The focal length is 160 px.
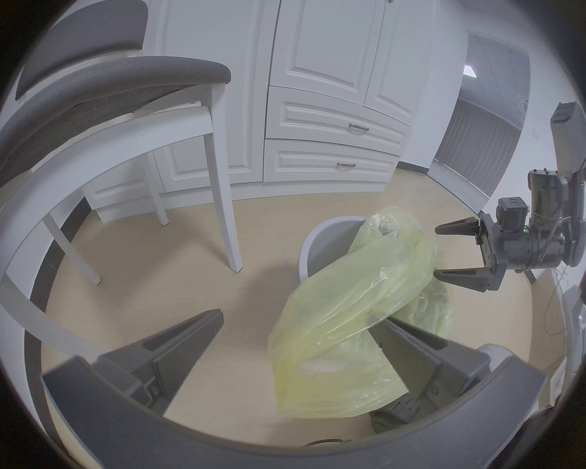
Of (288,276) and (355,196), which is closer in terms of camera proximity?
(288,276)

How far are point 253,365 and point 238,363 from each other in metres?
0.033

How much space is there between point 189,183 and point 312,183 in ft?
1.750

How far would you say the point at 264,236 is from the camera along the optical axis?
536 mm

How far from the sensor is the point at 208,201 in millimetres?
621

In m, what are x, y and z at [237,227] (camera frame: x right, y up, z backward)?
(-0.199, 0.026, -0.548)

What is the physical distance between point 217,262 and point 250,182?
0.358 metres

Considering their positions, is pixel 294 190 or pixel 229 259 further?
pixel 294 190

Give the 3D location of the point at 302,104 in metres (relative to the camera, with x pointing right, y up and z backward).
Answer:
(0.035, 0.460, -0.458)

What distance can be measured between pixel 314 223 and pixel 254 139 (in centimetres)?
38.9

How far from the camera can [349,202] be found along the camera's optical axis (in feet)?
2.582

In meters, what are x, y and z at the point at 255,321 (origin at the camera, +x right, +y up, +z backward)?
(-0.087, -0.199, -0.336)

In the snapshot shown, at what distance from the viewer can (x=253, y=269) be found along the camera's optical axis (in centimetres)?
43.6

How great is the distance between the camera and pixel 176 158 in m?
0.442

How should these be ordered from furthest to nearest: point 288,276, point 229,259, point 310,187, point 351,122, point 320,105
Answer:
point 310,187 → point 351,122 → point 320,105 → point 288,276 → point 229,259

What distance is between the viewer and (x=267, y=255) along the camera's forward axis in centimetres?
47.9

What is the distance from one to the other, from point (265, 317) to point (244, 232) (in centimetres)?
29.5

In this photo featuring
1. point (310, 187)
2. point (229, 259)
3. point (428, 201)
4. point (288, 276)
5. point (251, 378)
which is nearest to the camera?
point (251, 378)

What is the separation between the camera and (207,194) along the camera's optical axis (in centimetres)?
59.5

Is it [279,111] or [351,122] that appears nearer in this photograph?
[279,111]

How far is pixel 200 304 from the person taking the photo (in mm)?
338

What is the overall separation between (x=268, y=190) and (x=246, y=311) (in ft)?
1.671

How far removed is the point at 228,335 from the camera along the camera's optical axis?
0.991 feet
